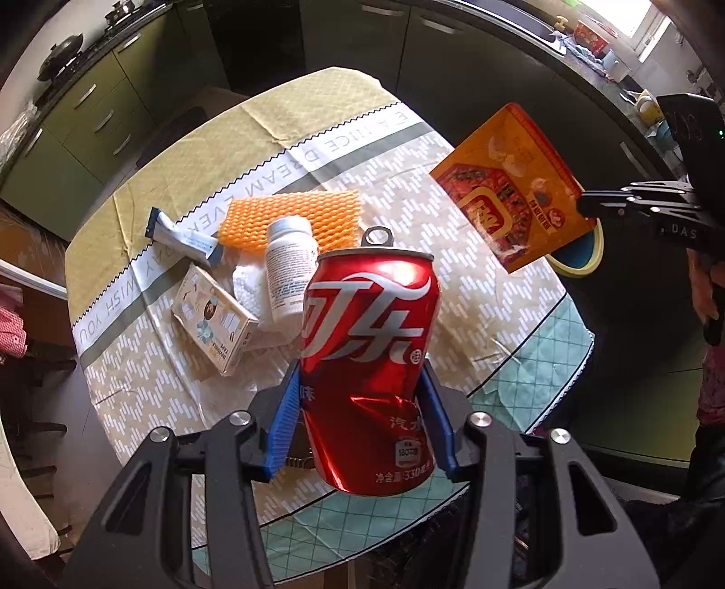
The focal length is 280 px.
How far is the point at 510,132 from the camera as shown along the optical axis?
16.7 cm

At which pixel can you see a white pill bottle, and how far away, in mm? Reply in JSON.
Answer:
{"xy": [290, 272], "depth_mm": 203}

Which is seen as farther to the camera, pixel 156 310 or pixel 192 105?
pixel 192 105

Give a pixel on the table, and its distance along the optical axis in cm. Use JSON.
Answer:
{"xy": [512, 313], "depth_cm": 27.0}

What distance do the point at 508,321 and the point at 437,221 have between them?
0.434 feet

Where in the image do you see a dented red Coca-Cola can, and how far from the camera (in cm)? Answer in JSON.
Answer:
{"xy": [369, 358], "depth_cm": 9.7}

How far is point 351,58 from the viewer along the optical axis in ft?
2.237

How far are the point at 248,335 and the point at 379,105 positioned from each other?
34.8 centimetres

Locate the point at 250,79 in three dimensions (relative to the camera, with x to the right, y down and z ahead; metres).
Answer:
(-0.548, -1.099, 1.004)

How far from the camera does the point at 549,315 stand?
0.272 metres

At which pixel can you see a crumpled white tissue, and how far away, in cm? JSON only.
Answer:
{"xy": [249, 286], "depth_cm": 23.1}

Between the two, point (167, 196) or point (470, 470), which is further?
point (167, 196)

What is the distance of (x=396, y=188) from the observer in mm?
296

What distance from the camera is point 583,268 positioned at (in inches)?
13.43

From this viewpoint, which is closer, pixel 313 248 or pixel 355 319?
pixel 355 319

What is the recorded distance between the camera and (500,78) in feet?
1.594

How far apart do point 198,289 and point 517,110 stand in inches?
12.58

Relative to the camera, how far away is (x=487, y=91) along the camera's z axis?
552mm

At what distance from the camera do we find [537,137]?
15.6cm

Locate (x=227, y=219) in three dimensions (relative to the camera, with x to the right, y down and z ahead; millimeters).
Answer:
(-132, -78, 249)

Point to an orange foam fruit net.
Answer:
(328,213)

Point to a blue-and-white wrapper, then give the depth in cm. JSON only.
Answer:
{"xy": [184, 238], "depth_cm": 24.8}

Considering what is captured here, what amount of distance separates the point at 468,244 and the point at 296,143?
0.793ft
